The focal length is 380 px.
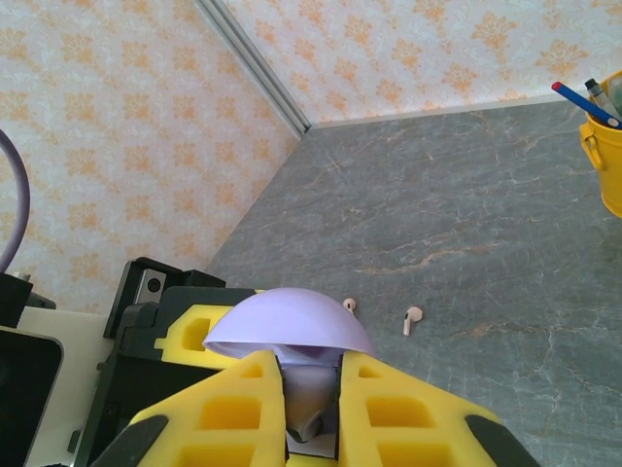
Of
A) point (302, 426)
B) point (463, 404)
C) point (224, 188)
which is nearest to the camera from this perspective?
point (463, 404)

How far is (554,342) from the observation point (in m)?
0.329

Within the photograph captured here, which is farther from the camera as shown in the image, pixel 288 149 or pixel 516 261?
pixel 288 149

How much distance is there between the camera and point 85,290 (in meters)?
0.693

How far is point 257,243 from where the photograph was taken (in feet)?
2.320

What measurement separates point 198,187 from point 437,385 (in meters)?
0.628

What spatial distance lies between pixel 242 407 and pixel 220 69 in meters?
0.853

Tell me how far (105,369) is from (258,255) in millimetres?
545

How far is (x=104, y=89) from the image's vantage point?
2.214 ft

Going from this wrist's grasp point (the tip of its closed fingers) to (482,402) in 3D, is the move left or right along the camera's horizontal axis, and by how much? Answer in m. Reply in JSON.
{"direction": "right", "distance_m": 0.148}

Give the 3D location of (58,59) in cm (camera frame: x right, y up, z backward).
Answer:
(-42.7, 28.4, -62.7)

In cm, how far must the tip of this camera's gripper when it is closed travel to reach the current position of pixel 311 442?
2.2

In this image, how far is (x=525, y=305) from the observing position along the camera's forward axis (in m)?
0.364

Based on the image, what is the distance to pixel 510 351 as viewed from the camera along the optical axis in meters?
0.345

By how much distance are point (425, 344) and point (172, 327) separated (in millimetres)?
325

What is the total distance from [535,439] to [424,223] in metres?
0.273

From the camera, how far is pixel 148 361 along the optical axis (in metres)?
0.134

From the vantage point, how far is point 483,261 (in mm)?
418

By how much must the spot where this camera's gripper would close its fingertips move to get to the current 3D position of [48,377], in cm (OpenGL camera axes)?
(-8.6, -1.2, -2.7)

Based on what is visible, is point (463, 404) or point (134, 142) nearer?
point (463, 404)

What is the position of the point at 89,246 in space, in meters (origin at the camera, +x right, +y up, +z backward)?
(-0.412, -0.030, -0.691)

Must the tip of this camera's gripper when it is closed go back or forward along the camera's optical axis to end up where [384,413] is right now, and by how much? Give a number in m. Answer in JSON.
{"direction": "back", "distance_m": 0.023}

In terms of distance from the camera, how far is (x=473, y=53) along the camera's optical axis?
0.559 m

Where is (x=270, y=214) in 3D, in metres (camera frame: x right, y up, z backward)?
(-0.086, 0.031, -0.744)

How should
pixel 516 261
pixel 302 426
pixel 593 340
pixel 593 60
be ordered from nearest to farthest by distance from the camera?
pixel 302 426 → pixel 593 340 → pixel 516 261 → pixel 593 60

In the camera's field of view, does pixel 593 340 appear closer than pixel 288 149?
Yes

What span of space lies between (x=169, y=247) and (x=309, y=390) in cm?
75.8
